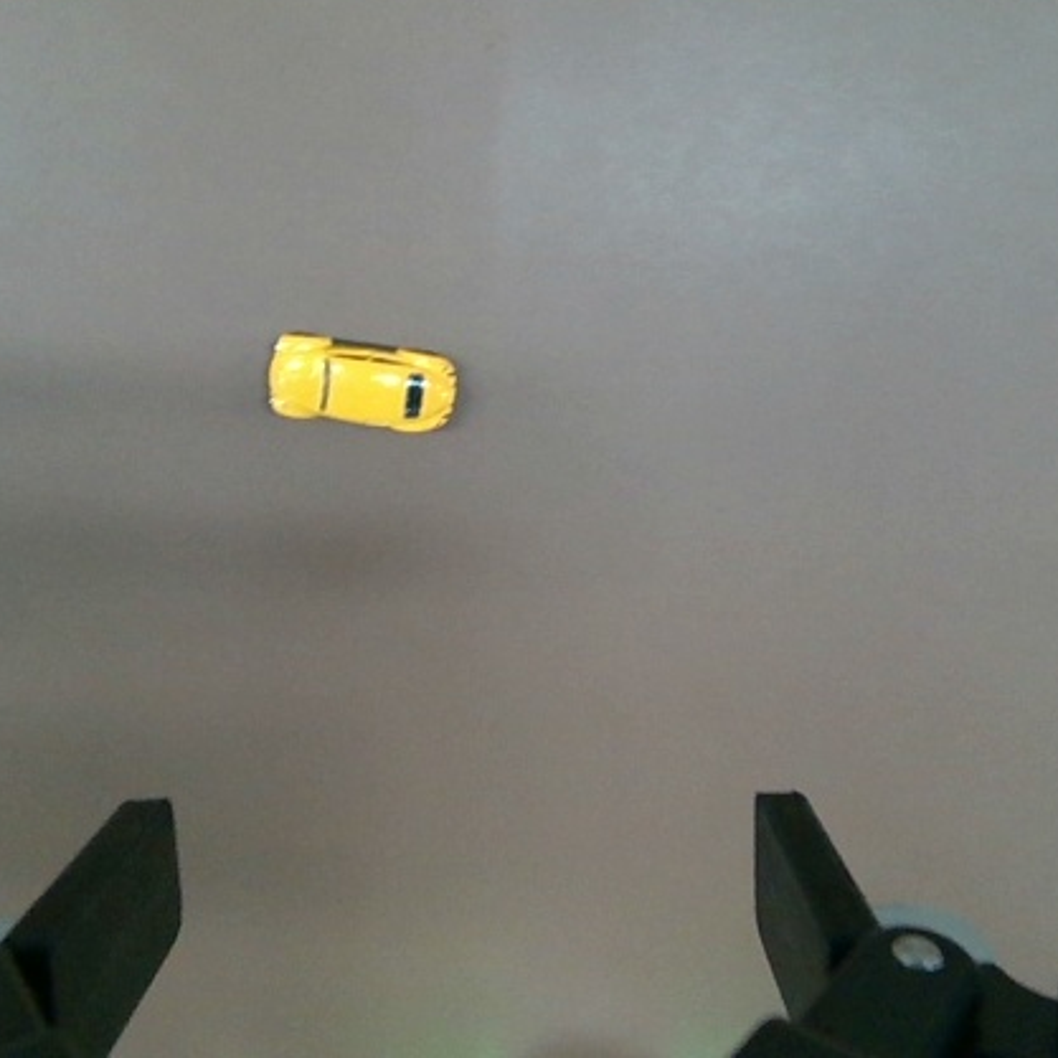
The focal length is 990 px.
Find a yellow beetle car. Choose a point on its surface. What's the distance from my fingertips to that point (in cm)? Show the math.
Where the fingertips would meet: at (469, 810), depth ≈ 16.4 cm
Yellow beetle car: at (320, 379), depth ≈ 54.1 cm
Ahead = object depth − fingertip depth = 54.1 − 16.4 = 37.7 cm
Right of the fingertips ≈ -10.7 cm
Down from the fingertips ≈ -10.0 cm
Distance = √(ahead² + right² + down²) = √(37.7² + (-10.7)² + (-10.0)²) = 40.4 cm
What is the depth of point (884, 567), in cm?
59.5
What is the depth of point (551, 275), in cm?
56.3
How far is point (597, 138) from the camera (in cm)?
54.8
